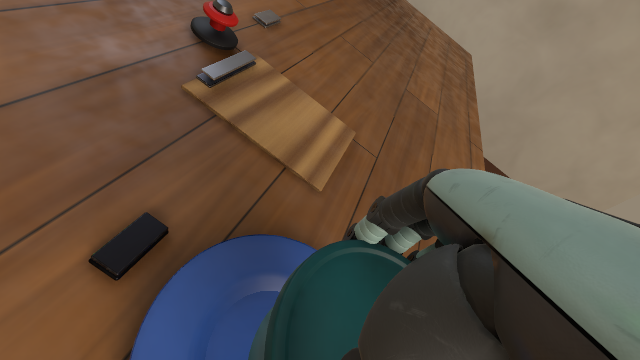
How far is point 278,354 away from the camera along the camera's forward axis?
11.4 centimetres

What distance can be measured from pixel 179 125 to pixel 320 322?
264 millimetres

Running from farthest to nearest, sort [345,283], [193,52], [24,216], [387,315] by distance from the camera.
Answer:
[193,52] → [24,216] → [345,283] → [387,315]

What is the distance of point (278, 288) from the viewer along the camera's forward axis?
0.851 feet

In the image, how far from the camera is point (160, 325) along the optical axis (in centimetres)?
19.3

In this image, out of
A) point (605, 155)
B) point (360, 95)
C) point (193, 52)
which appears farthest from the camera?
point (605, 155)

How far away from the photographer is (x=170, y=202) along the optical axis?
263mm

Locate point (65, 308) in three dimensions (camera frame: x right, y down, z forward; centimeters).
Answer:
(-15.6, 7.9, 18.8)

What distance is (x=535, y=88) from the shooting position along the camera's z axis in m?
2.540

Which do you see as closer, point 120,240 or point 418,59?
point 120,240

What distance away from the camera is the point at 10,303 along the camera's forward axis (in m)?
0.177

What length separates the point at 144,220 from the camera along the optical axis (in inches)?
9.20

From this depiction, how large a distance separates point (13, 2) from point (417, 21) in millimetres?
1328

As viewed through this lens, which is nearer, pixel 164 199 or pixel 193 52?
pixel 164 199

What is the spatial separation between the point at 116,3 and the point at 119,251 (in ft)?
1.101

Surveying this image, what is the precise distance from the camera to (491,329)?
6.5 centimetres

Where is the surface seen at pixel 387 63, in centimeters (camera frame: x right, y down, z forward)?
(17.1, -29.4, 77.6)

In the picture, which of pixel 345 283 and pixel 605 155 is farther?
pixel 605 155

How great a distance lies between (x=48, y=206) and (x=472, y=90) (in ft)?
3.840

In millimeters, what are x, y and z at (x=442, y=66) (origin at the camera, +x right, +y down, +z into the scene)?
(422, -391, 1056)

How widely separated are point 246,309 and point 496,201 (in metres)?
0.212

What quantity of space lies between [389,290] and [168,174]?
254 millimetres

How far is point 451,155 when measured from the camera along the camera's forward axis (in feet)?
2.089
